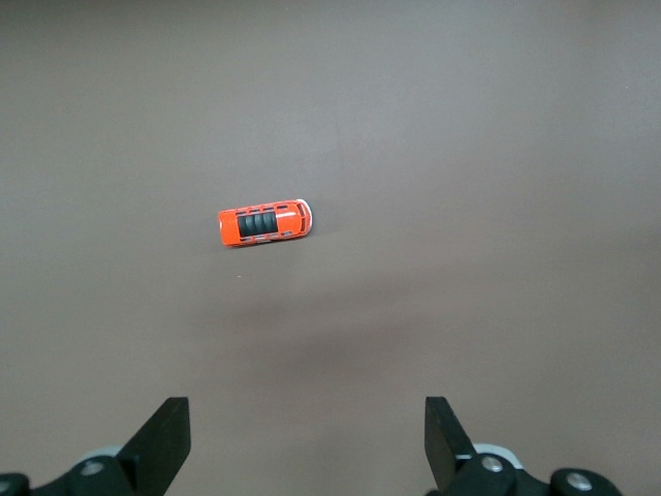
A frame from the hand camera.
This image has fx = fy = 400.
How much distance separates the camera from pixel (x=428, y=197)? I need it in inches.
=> 22.5
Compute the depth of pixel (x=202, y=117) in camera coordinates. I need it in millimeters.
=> 553
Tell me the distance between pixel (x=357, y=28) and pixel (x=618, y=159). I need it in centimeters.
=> 41.2
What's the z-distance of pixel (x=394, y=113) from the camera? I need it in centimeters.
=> 55.5
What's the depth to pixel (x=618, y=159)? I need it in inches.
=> 22.3
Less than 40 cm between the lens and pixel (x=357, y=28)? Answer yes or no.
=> no
